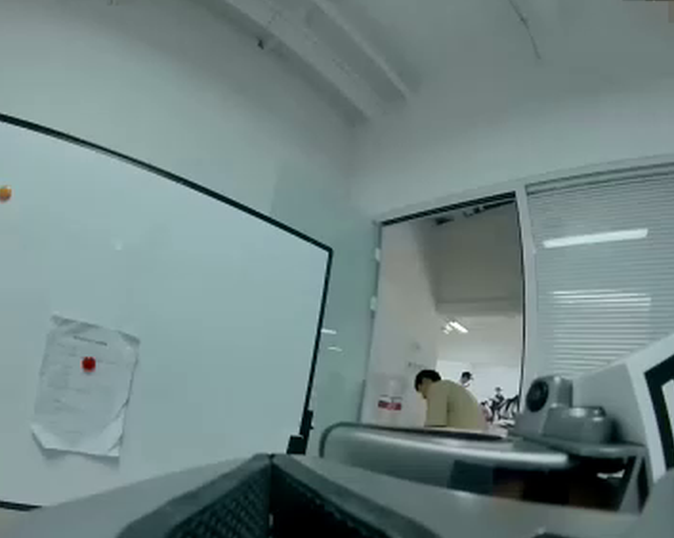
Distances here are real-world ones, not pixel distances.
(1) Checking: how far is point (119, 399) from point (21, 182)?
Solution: approximately 21.4 inches
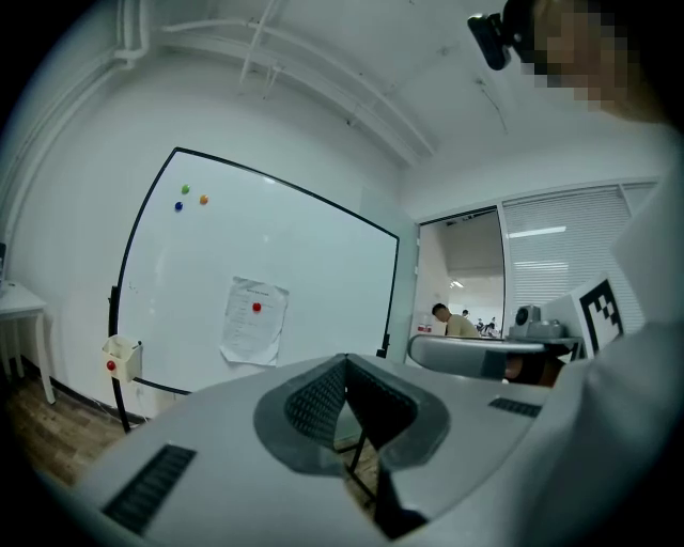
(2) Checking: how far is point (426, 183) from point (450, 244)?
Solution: approximately 54.9 inches
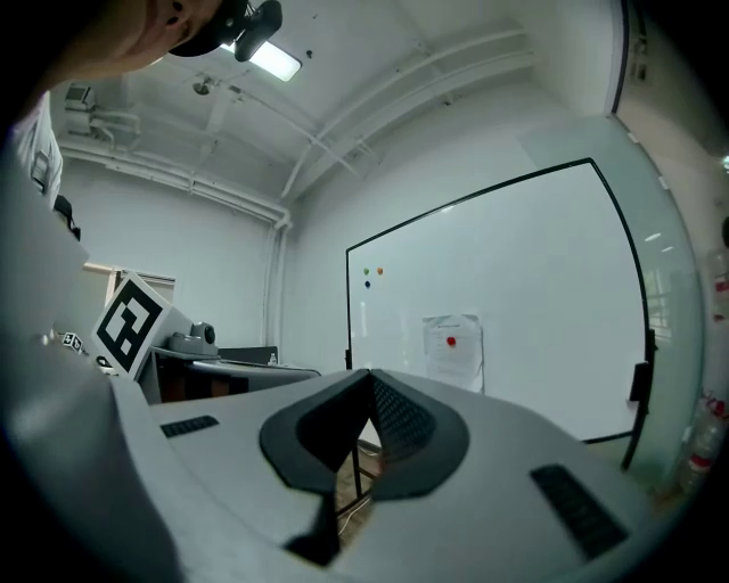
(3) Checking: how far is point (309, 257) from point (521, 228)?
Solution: approximately 86.7 inches
